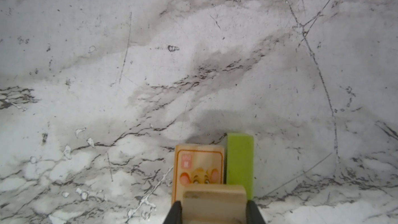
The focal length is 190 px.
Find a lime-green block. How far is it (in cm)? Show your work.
Pixel: (240, 161)
Endpoints: (226, 166), (254, 166)
Apparent span = 254 − 226 = 28 px
Physical span ≈ 1.6 cm
Depth = focal length × physical span ÷ apparent span = 190 × 1.6 ÷ 28 = 10.9 cm
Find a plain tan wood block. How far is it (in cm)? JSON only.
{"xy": [214, 223], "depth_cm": 8.6}
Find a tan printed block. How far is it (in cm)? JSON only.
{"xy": [198, 167], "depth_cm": 10.8}
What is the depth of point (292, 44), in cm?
14.2
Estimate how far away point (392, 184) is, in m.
0.13
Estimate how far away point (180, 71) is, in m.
0.14
